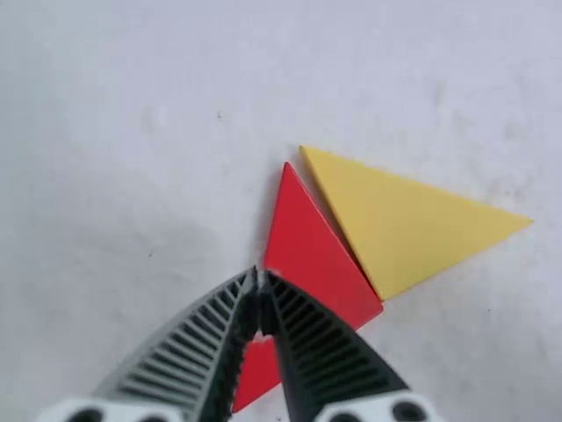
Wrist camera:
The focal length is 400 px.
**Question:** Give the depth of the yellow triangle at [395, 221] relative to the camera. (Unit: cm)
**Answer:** 15.0 cm

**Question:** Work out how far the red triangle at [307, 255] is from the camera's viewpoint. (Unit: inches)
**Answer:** 5.9 in

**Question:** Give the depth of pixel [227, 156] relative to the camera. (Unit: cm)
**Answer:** 16.0 cm

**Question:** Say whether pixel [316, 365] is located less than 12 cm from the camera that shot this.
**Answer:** yes

